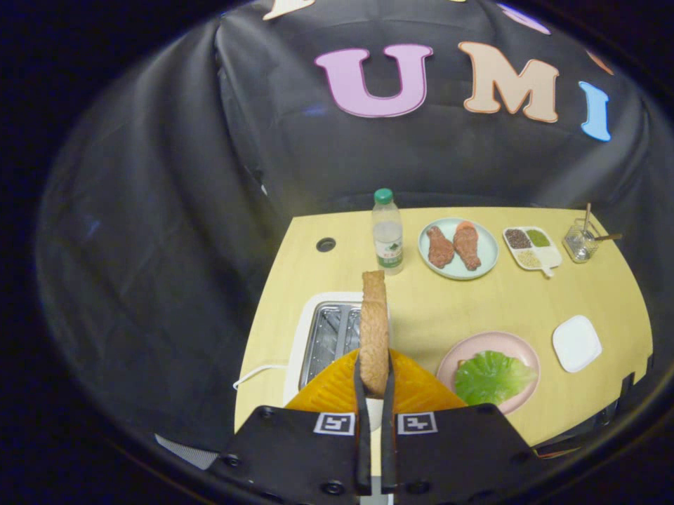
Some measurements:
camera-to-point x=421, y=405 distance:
69mm
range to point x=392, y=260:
488mm
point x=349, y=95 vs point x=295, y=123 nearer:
point x=349, y=95
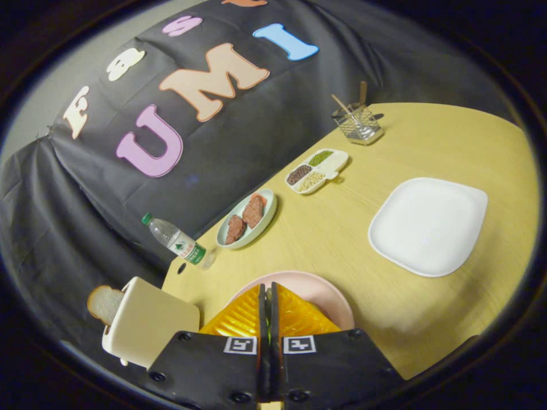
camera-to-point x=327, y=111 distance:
695mm
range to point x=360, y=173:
367mm
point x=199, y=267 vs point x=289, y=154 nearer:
point x=199, y=267
